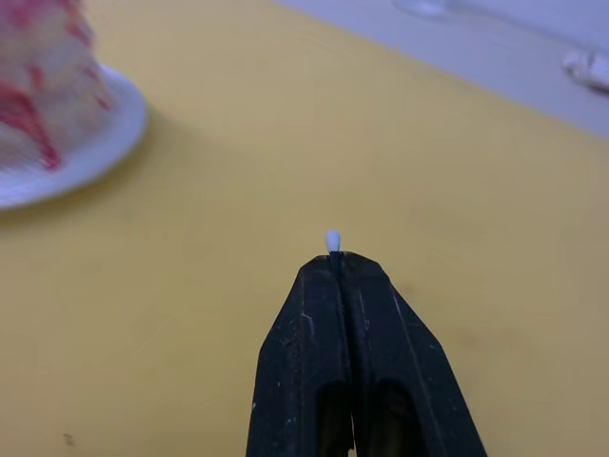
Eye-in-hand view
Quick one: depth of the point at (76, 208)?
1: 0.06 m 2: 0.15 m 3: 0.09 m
2
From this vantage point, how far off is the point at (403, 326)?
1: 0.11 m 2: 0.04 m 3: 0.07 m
3
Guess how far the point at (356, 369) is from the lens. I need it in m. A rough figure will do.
0.06 m
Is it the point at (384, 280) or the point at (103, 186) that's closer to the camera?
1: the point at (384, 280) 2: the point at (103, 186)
1
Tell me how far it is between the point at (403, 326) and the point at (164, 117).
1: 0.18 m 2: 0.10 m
1
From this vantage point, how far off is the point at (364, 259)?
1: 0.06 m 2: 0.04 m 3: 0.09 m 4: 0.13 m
3
